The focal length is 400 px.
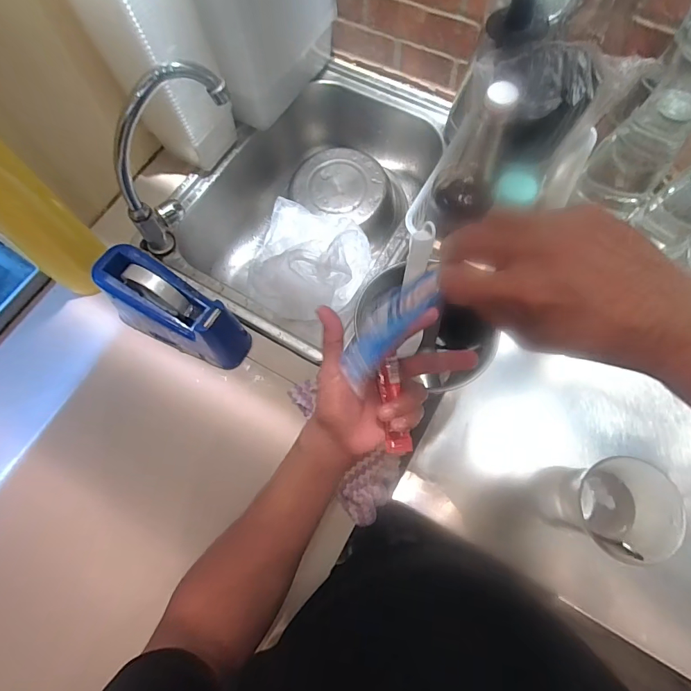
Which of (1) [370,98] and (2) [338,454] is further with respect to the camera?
(1) [370,98]

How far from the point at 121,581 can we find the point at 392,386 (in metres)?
0.58

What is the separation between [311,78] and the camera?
0.76 metres

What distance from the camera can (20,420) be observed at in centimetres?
64.1

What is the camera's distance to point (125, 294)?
51.2 centimetres

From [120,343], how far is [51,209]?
0.19 metres

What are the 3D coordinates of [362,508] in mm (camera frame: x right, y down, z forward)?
(21, 199, 494)

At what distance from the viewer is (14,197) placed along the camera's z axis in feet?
1.55

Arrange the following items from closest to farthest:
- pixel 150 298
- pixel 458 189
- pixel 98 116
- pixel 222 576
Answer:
pixel 222 576 → pixel 458 189 → pixel 150 298 → pixel 98 116

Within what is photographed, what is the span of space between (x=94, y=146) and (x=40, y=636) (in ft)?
2.33

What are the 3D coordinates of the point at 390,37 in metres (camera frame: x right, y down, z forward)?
(0.079, -0.540, 0.708)

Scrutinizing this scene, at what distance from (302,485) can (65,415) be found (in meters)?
0.40

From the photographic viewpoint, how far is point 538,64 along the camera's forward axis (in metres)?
0.43

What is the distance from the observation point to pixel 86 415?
0.57 m

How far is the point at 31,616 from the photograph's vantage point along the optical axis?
557 mm

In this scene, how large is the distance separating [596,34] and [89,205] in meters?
0.75

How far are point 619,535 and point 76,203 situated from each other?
801 mm

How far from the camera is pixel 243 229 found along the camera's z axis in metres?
0.82

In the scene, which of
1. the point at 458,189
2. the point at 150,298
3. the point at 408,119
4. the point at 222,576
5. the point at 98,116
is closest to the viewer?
the point at 222,576

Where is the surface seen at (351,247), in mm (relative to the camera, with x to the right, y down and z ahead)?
(9, -148, 610)

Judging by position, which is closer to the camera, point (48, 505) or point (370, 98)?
point (48, 505)

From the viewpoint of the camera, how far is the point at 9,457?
2.088 ft

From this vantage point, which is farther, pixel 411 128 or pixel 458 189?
pixel 411 128
